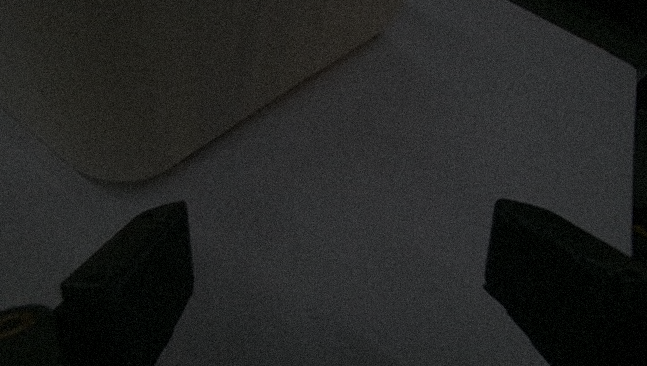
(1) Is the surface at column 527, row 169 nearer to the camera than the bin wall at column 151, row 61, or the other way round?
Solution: The bin wall at column 151, row 61.
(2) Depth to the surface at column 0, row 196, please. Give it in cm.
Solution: Roughly 12.4 centimeters.
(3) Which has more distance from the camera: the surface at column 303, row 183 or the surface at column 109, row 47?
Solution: The surface at column 303, row 183.
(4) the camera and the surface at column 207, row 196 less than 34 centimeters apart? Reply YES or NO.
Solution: YES.
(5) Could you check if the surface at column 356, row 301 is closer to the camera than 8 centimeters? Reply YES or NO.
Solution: NO.
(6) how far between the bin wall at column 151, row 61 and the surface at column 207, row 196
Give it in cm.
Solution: Roughly 5.8 centimeters.
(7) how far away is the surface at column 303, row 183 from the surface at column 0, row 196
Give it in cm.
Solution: Roughly 10.8 centimeters.
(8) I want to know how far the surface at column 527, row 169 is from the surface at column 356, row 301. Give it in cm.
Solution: Roughly 13.7 centimeters.
